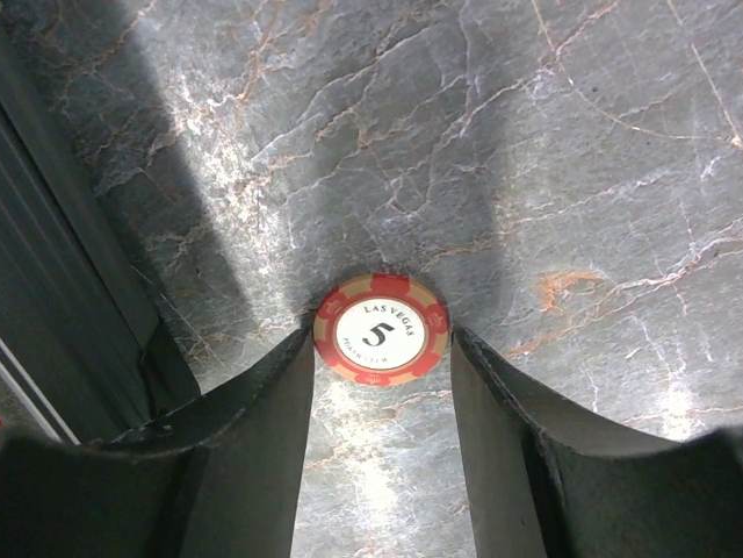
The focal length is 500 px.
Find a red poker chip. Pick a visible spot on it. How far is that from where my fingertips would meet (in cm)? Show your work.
Where the fingertips would meet: pixel (381, 337), depth ≈ 15.0 cm
Red poker chip: pixel (380, 322), depth ≈ 14.3 cm
Ahead = object depth − fingertip depth = 14.3 − 15.0 = -0.7 cm
Right of the fingertips ≈ 0.0 cm
Down from the fingertips ≈ -0.5 cm
Distance = √(ahead² + right² + down²) = √((-0.7)² + 0.0² + (-0.5)²) = 0.9 cm
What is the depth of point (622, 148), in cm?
12.1
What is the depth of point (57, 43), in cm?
10.9
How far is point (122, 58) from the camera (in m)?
0.111
